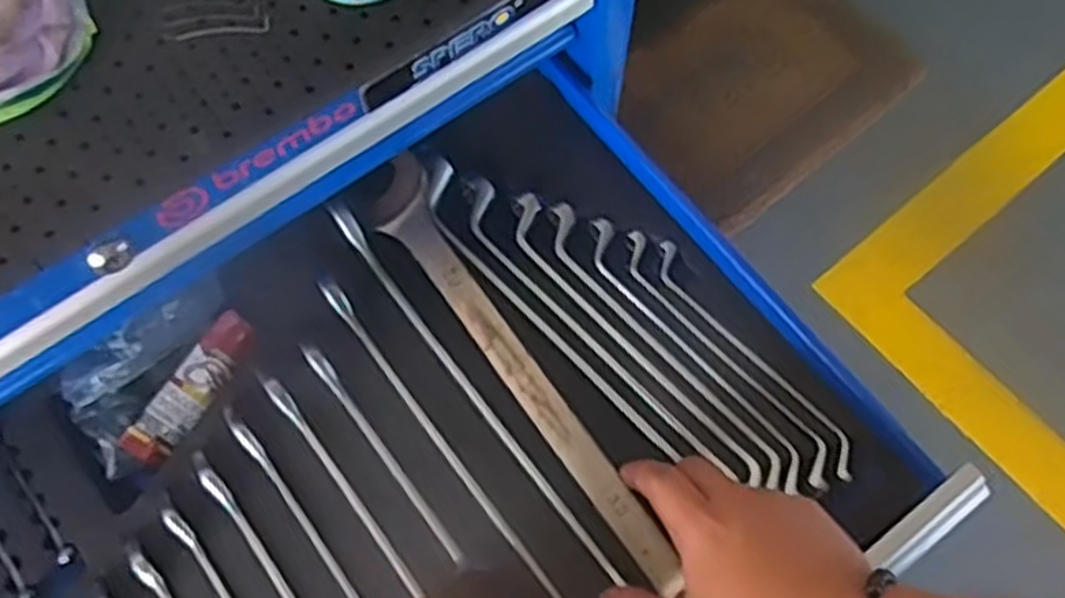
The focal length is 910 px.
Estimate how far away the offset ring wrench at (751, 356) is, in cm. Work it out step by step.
Opposite edges: (657, 246), (850, 464)
Real size across the view ≈ 17.8 cm
Size in the image = √((850 - 657)² + (464 - 246)²) = 291 px
Depth = focal length × real size / size in the image = 910 × 17.8 / 291 = 55.7 cm
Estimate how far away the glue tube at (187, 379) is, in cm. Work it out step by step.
Opposite edges: (247, 322), (133, 459)
Real size across the view ≈ 10.8 cm
Size in the image = √((247 - 133)² + (459 - 322)²) = 178 px
Depth = focal length × real size / size in the image = 910 × 10.8 / 178 = 55.2 cm
